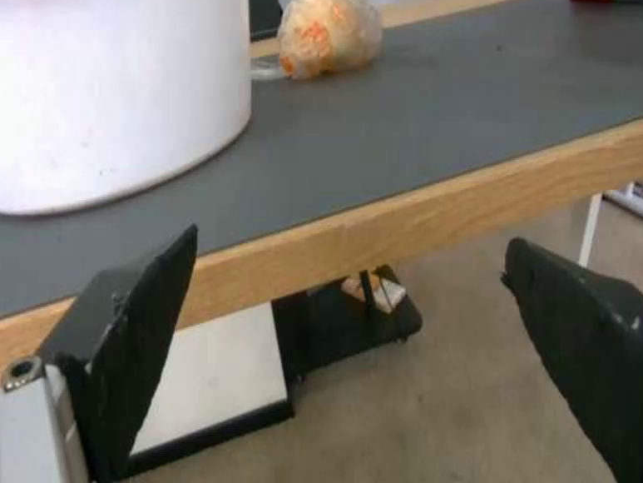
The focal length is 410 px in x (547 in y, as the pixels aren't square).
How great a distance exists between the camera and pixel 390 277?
1359 millimetres

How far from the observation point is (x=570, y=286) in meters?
0.10

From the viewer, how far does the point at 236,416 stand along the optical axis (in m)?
1.09

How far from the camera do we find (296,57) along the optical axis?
378mm

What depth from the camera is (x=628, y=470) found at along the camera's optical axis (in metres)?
0.08

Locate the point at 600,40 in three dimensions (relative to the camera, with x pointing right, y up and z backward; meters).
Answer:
(0.245, 0.133, -0.357)

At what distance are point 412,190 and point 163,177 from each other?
0.15 meters

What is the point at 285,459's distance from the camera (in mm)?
1043

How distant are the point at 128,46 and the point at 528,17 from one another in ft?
1.48

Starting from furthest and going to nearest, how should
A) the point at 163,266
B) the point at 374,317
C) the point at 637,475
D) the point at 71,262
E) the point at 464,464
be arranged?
the point at 374,317 > the point at 464,464 > the point at 71,262 > the point at 163,266 > the point at 637,475

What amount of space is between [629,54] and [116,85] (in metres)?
0.37

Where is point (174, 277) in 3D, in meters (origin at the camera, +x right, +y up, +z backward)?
(-0.042, -0.008, -0.115)

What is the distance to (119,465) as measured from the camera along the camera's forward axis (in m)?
0.09

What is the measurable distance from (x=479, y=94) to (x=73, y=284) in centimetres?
27.3

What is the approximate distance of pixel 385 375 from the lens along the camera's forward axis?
1194 millimetres

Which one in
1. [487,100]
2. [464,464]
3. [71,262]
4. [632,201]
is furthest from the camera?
[632,201]

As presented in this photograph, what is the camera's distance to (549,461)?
0.94 m

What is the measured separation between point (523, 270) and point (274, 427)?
1.09m

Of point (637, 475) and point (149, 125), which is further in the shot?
point (149, 125)

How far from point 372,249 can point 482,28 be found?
35.2cm

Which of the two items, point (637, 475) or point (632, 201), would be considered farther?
point (632, 201)

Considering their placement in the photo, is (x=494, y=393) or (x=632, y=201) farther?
(x=632, y=201)

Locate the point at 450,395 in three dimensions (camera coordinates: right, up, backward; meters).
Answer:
(0.355, -0.317, -1.107)
